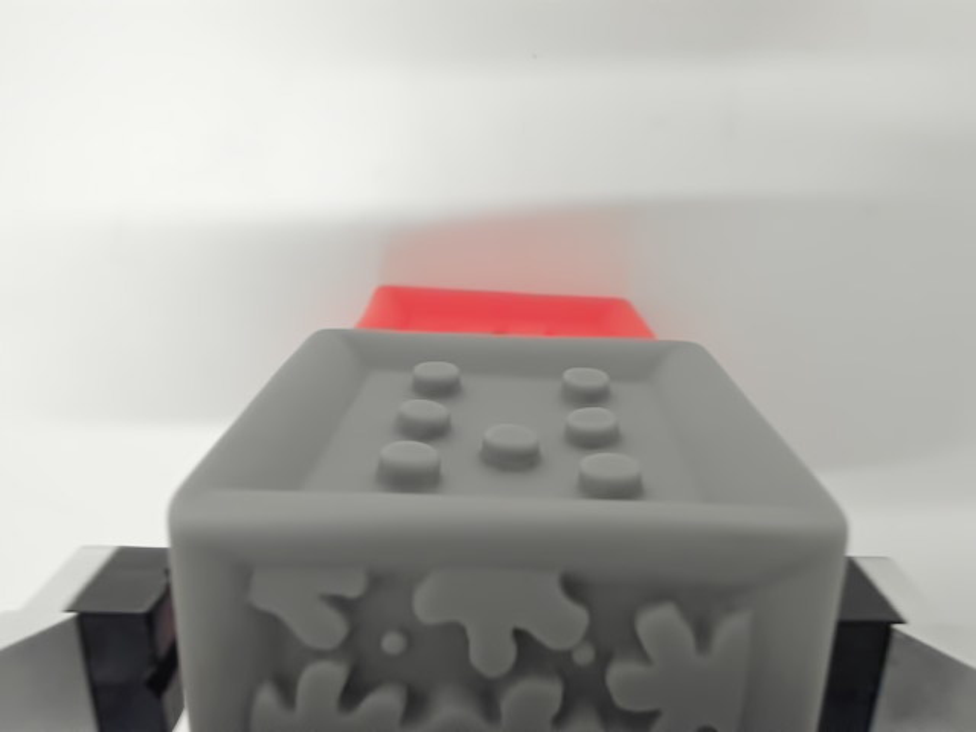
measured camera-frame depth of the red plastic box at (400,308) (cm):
15.2
